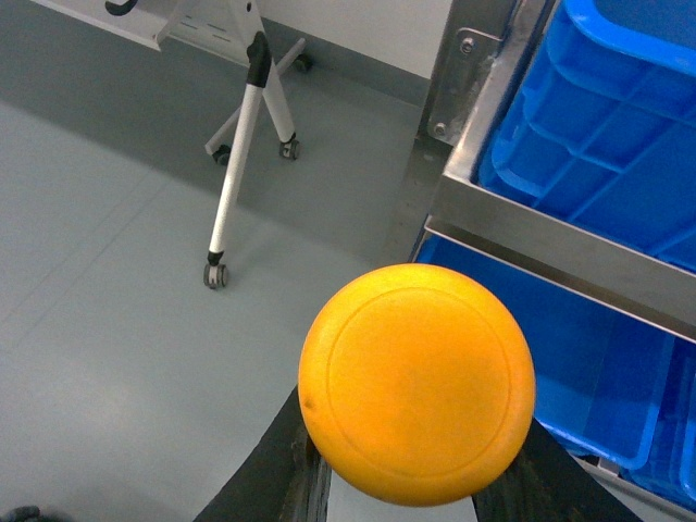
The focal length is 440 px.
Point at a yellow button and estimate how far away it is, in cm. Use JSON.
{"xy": [417, 372], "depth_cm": 6.7}
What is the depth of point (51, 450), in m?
0.924
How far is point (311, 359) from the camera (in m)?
0.069
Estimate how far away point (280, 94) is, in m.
1.094
